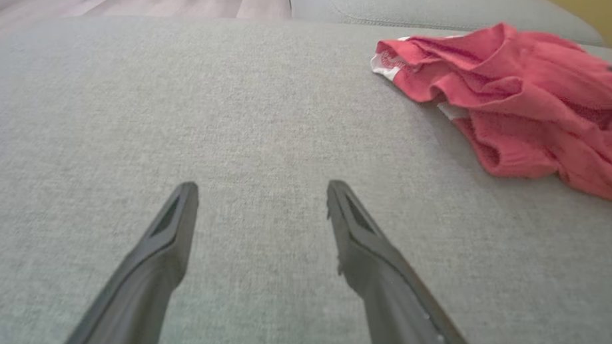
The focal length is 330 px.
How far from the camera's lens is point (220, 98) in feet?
0.742

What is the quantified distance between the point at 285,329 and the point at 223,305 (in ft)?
0.087

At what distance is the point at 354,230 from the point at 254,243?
76mm

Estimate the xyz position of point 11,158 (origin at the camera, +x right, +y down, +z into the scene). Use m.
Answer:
(-0.169, -0.008, 0.164)

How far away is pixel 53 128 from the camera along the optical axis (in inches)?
7.29

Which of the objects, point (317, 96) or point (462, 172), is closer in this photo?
point (462, 172)

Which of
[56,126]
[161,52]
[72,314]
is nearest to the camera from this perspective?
[72,314]

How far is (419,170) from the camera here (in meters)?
0.197

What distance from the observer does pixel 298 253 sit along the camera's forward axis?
5.93 inches

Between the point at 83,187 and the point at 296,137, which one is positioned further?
the point at 296,137

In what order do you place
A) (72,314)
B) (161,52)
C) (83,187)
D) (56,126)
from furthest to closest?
(161,52)
(56,126)
(83,187)
(72,314)

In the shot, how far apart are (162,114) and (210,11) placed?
63.32 inches

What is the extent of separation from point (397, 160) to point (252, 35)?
216 millimetres

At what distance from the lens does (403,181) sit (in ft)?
0.620

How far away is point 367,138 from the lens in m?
0.211

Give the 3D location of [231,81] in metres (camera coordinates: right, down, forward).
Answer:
(-0.057, -0.070, 0.245)

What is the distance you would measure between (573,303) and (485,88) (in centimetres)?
11.4

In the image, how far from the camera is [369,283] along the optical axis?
0.267ft

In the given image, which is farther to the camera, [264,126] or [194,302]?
[264,126]

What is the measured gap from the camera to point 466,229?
0.173 metres

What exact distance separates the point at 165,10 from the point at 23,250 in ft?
5.656

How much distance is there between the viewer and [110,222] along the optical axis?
14.6 centimetres

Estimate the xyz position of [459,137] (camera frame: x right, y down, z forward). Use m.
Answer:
(0.098, -0.022, 0.223)
